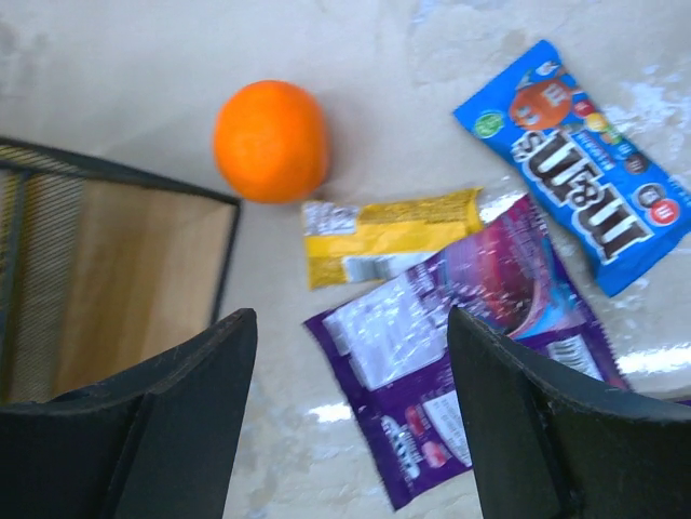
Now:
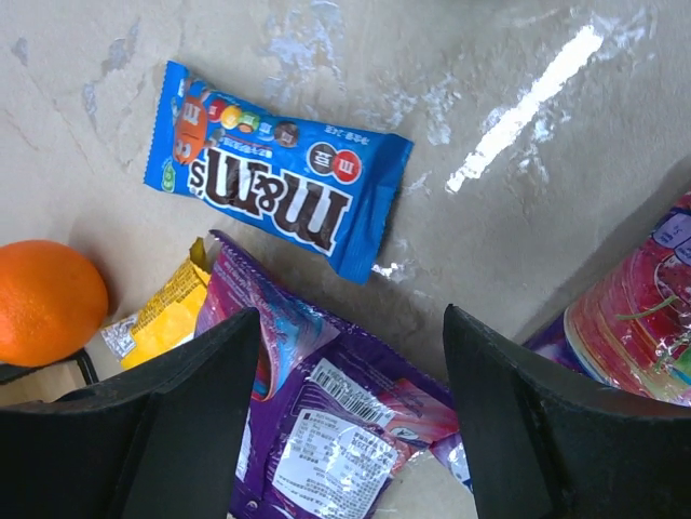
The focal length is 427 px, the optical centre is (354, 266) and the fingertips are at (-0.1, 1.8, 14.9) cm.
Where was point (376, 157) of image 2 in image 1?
[687, 220]
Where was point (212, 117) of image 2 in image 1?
[576, 111]
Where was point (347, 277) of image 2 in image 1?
[600, 284]
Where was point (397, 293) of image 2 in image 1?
[612, 314]
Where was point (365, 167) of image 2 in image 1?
[678, 221]
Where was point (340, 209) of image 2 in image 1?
[635, 237]
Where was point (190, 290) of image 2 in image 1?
[448, 221]
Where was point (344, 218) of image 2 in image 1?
[634, 245]
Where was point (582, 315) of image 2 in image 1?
out of view
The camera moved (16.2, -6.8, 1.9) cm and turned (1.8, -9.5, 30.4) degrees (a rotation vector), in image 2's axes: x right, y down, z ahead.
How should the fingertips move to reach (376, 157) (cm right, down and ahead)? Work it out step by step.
Same point in image 1: (687, 220)
Lens distortion: small
Corrected for the turn = (687, 220) rotated by (-1.8, 9.5, -30.4) degrees = (731, 22)
Parallax in x = 731 − 376 = 355 px
Pixels from centre = 731 − 354 = 377 px
Depth = (focal length × move right − pixels from centre × move ahead) / parallax = (427 × 16.2 − 377 × 1.9) / 355 = (6917.4 − 716.3) / 355 = 6201.1 / 355 = 17.5 cm
Right of the camera = (x − centre x) × depth / focal length = (376 − 354) × 17.5 / 427 = 0.9 cm
Down from the camera = (y − centre y) × depth / focal length = (157 − 266) × 17.5 / 427 = -4.5 cm
From the fingertips = (right, down, depth) − fingertips = (0.9, -4.5, 17.5) − (-0.1, 1.8, 14.9) = (1.0, -6.3, 2.6) cm
Between the fingers? no
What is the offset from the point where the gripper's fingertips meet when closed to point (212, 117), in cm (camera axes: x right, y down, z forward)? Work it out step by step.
Same point in image 1: (576, 111)
Lens distortion: small
Corrected for the turn = (576, 111) rotated by (-1.8, 9.5, -30.4) degrees = (548, -3)
Parallax in x = 548 − 212 = 336 px
Pixels from centre = 548 − 354 = 194 px
Depth = (focal length × move right − pixels from centre × move ahead) / parallax = (427 × 16.2 − 194 × 1.9) / 336 = (6917.4 − 368.6) / 336 = 6548.8 / 336 = 19.5 cm
Right of the camera = (x − centre x) × depth / focal length = (212 − 354) × 19.5 / 427 = -6.5 cm
Down from the camera = (y − centre y) × depth / focal length = (117 − 266) × 19.5 / 427 = -6.8 cm
From the fingertips = (right, down, depth) − fingertips = (-6.5, -6.8, 19.5) − (-0.1, 1.8, 14.9) = (-6.4, -8.6, 4.6) cm
Between the fingers? no
